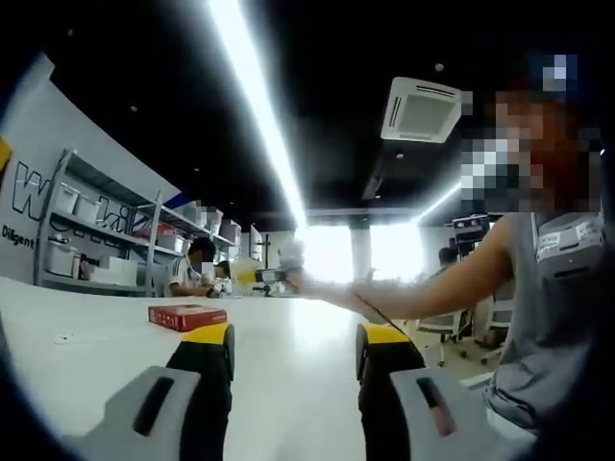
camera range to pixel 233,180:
3.64 metres.
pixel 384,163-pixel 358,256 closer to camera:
Pixel 384,163.
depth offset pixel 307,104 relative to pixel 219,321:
1.40 metres.
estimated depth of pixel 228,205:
4.66 metres.
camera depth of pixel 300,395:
0.21 metres.
